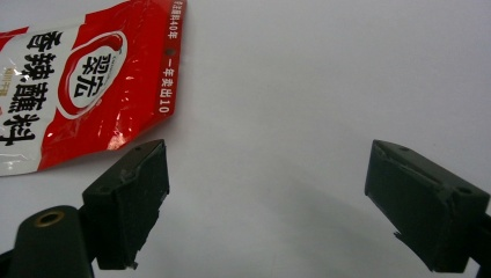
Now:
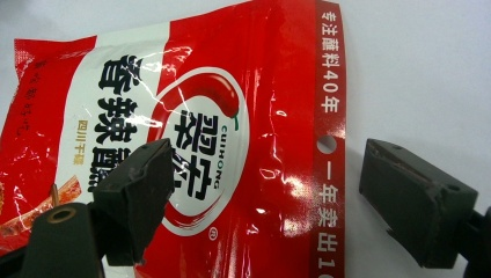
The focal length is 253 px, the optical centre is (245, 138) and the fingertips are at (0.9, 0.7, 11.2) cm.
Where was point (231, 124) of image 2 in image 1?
[117, 53]
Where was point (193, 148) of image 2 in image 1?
[94, 72]
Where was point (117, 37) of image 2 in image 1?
[44, 25]
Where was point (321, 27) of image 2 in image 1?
[172, 6]
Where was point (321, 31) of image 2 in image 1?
[172, 7]
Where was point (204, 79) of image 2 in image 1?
[105, 37]
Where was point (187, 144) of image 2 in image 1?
[89, 71]
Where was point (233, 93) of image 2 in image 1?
[120, 38]
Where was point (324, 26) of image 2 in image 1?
[174, 5]
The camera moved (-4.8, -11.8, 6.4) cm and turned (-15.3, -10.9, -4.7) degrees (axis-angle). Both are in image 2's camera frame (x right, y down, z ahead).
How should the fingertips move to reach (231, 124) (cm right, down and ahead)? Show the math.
Match in image 1: (117, 53)
Lens distortion: small
Without the rotation = (117, 53) rotated by (15.3, 10.9, 4.7) degrees = (170, -31)
Disparity in y = -31 - 124 = -155 px
Pixels from centre = -31 - 138 = -169 px
Depth = (focal length * move down - pixels from centre * move ahead) / disparity = (253 * (-11.8) - (-169) * 6.4) / (-155) = (-2985.4 - (-1081.6)) / (-155) = -1903.8 / (-155) = 12.3 cm
Right of the camera = (x - centre x) * depth / focal length = (231 - 245) * 12.3 / 253 = -0.7 cm
Down from the camera = (y - centre y) * depth / focal length = (124 - 138) * 12.3 / 253 = -0.7 cm
From the fingertips = (right, down, depth) - fingertips = (-0.7, -0.7, 12.3) - (0.9, 0.7, 11.2) = (-1.6, -1.4, 1.1) cm
Is that point where the fingertips would close? maybe
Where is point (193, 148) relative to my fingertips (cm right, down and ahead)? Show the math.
Match in image 1: (94, 72)
Lens distortion: small
Without the rotation = (94, 72) rotated by (15.3, 10.9, 4.7) degrees = (149, -8)
Disparity in y = -8 - 148 = -156 px
Pixels from centre = -8 - 138 = -146 px
Depth = (focal length * move down - pixels from centre * move ahead) / disparity = (253 * (-11.8) - (-146) * 6.4) / (-156) = (-2985.4 - (-934.4)) / (-156) = -2051 / (-156) = 13.1 cm
Right of the camera = (x - centre x) * depth / focal length = (193 - 245) * 13.1 / 253 = -2.7 cm
Down from the camera = (y - centre y) * depth / focal length = (148 - 138) * 13.1 / 253 = 0.5 cm
From the fingertips = (right, down, depth) - fingertips = (-2.7, 0.5, 13.1) - (0.9, 0.7, 11.2) = (-3.6, -0.2, 1.9) cm
Is that point where the fingertips would close? no
